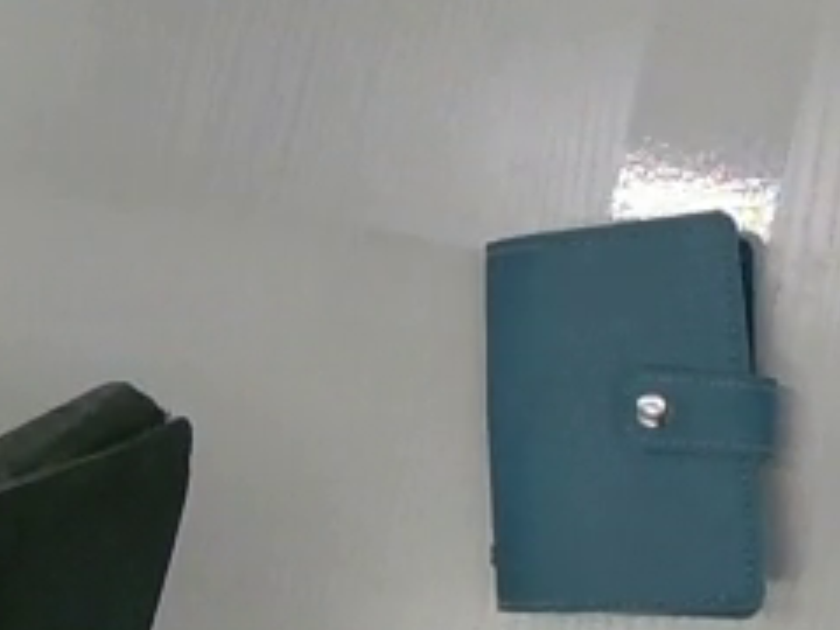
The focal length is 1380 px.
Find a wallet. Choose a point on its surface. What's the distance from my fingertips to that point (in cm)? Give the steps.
Where the fingertips would meet: pixel (566, 424), depth ~ 14.9 cm
Wallet: pixel (635, 411), depth ~ 36.6 cm
Ahead = object depth - fingertip depth = 36.6 - 14.9 = 21.7 cm
Right of the fingertips ~ 1.5 cm
Down from the fingertips ~ 2.4 cm
Total distance = sqrt(ahead**2 + right**2 + down**2) = sqrt(21.7**2 + 1.5**2 + 2.4**2) = 21.9 cm
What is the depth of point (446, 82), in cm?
41.9
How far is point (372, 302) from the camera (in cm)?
41.7
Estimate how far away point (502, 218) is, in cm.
40.7
